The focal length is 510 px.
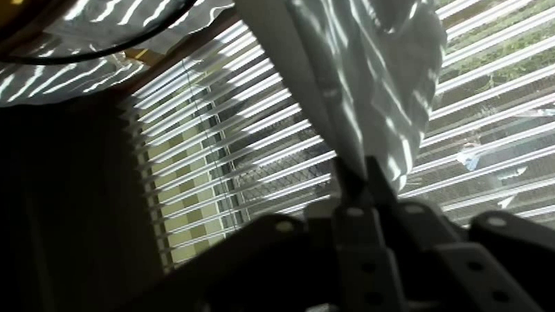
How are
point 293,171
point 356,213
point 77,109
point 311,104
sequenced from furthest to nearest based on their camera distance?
point 77,109, point 293,171, point 311,104, point 356,213

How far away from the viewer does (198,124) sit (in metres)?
0.684

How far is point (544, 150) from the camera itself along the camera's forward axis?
438 millimetres

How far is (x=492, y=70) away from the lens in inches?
17.80

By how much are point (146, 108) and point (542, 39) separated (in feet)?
1.708

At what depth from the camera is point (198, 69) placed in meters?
0.665

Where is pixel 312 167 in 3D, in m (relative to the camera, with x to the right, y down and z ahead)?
(0.040, 0.012, 0.587)

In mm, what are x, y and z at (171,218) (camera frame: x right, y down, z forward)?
(-153, 89, 737)

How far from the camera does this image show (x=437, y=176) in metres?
0.501

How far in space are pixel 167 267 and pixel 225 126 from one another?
0.244 m

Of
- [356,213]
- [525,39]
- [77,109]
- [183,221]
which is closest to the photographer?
[356,213]

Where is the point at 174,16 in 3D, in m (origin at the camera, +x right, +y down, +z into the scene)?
(-0.114, -0.153, 0.547)

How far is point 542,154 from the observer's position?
1.441ft

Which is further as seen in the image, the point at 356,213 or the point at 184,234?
the point at 184,234

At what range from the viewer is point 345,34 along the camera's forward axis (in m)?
0.155

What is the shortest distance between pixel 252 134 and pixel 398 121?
479 millimetres

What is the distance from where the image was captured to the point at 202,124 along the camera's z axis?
2.226 ft

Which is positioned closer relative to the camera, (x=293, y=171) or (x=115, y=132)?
(x=293, y=171)

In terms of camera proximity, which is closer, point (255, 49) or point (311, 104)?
point (311, 104)

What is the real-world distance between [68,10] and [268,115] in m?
0.251

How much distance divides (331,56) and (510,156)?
1.190ft

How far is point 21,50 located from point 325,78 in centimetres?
48.1

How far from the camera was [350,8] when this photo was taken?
15.9cm
